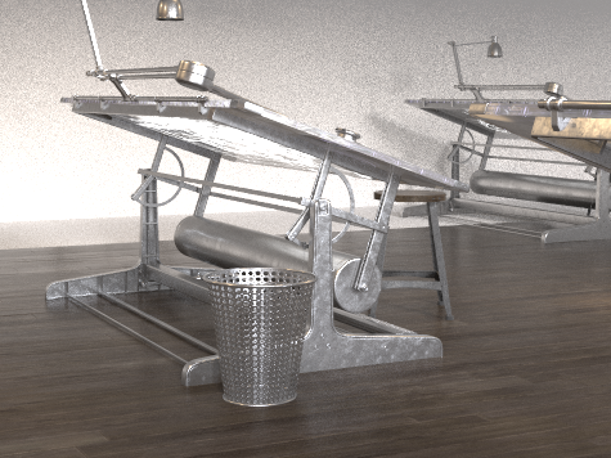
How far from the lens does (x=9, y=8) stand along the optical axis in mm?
8207

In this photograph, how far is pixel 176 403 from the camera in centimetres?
346

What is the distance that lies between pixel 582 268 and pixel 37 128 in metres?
4.20

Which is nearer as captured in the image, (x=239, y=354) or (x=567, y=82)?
(x=239, y=354)

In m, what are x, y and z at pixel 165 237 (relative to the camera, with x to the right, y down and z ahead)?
(-0.92, 0.05, 7.52)

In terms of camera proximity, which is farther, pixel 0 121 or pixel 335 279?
pixel 0 121

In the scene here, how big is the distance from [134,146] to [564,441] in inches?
241

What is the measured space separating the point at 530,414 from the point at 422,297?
195cm

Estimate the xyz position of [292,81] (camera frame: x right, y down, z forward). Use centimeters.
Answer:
(-11, -121, 931)

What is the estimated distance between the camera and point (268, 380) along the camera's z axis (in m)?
3.66

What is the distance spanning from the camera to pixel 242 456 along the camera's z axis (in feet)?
9.71

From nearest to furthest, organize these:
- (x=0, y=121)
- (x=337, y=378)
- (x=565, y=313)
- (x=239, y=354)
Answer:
(x=239, y=354) → (x=337, y=378) → (x=565, y=313) → (x=0, y=121)

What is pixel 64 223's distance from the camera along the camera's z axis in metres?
8.30

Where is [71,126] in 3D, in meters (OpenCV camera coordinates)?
(-1.75, -0.77, 8.51)

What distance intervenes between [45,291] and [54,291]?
0.04 metres

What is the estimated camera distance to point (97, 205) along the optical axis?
8.67 metres

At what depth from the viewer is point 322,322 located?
12.7 ft

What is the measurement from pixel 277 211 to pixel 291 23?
1539mm

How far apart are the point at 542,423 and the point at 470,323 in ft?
4.72

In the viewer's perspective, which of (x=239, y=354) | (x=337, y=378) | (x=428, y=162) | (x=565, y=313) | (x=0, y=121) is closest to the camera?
(x=239, y=354)

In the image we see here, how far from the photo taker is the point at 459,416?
132 inches

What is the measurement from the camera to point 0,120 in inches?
325
